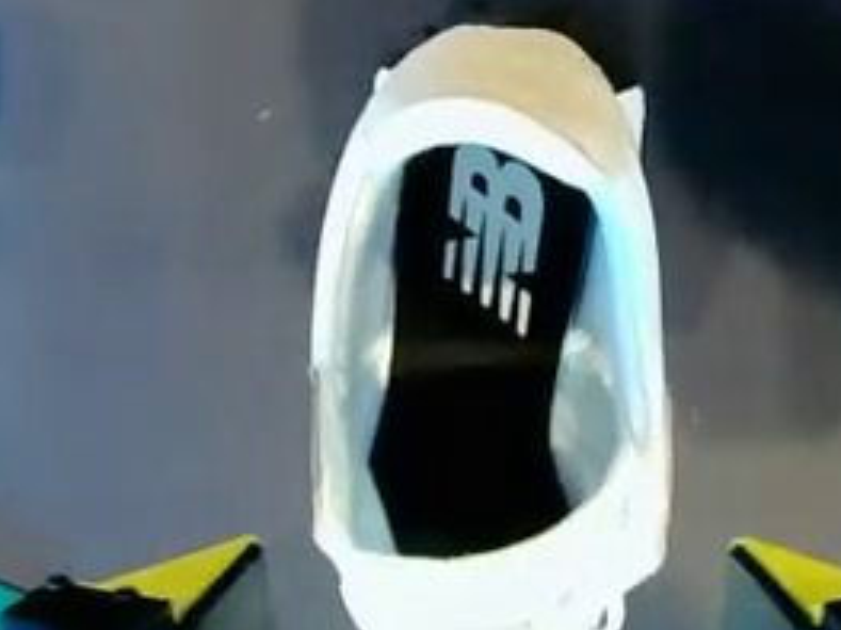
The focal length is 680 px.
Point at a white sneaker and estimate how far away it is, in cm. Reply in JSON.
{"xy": [487, 276], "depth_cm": 20.8}
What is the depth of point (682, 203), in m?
0.241
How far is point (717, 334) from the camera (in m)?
0.253
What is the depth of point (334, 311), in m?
0.169
